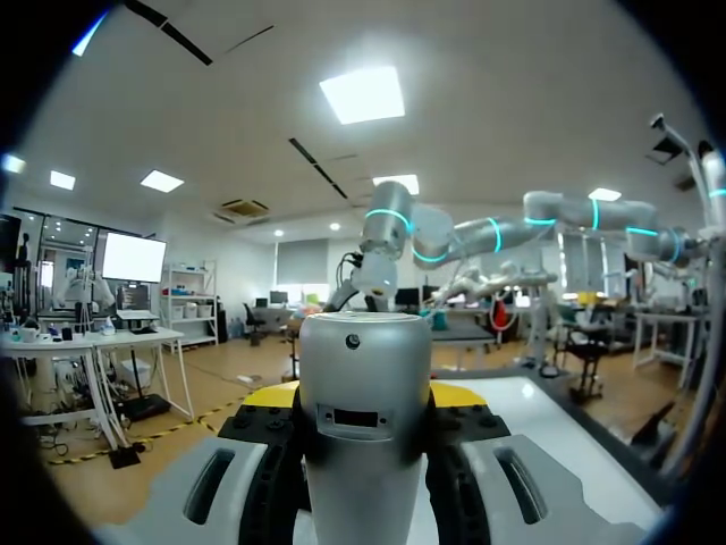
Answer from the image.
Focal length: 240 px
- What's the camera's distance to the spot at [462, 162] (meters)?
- approximately 2.58 m
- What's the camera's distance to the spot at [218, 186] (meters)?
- approximately 2.86 m
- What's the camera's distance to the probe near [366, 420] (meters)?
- approximately 0.07 m
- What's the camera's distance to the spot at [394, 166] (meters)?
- approximately 2.78 m
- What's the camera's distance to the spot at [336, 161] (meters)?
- approximately 2.65 m
